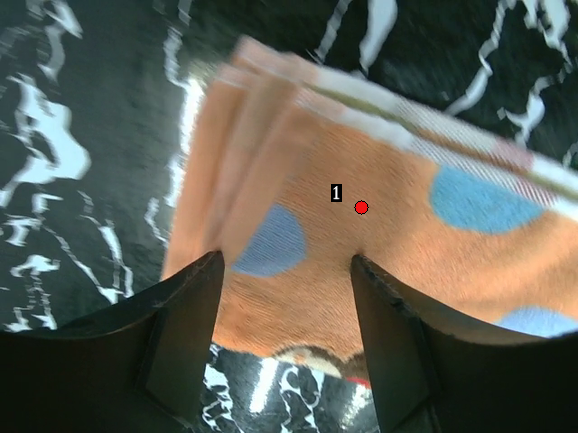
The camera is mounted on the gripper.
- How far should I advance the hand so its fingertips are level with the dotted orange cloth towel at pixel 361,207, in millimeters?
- 13 mm
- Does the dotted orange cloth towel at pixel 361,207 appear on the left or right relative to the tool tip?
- Right
